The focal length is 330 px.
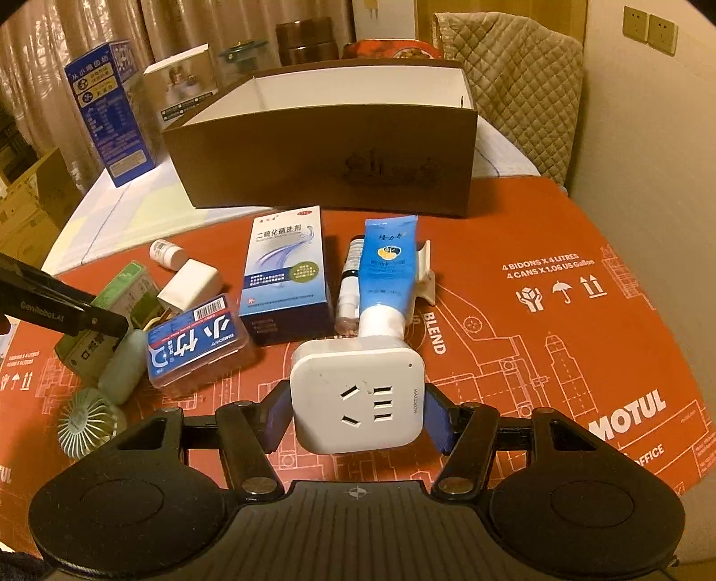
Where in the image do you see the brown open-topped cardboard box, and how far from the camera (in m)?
[321,165], 0.311 m

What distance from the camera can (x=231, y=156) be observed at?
319 mm

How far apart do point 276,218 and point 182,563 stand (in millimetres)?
290

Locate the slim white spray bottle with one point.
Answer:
(351,276)

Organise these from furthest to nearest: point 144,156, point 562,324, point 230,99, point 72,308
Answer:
point 144,156 → point 230,99 → point 562,324 → point 72,308

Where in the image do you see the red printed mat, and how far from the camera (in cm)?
[559, 322], 24.0 cm

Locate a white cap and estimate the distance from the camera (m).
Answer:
(382, 322), 0.196 m

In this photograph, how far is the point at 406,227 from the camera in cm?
27.6

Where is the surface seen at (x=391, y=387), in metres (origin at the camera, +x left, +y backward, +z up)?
(-0.012, -0.121, -0.029)

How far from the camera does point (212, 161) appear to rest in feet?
1.07

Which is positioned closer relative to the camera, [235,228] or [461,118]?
[461,118]

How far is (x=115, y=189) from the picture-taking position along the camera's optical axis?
19.32 inches

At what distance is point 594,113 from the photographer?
2.068 feet

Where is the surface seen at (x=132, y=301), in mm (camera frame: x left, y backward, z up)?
(199, -248, 7)

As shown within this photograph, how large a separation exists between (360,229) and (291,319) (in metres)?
0.14

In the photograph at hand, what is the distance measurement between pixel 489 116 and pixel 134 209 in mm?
760

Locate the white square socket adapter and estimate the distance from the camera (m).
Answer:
[358, 393], 0.121 m

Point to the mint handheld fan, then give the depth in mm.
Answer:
[91,422], 184 mm

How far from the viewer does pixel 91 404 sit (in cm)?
19.3

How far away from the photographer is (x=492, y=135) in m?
0.45

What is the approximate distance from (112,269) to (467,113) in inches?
17.35

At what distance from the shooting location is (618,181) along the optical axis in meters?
0.65
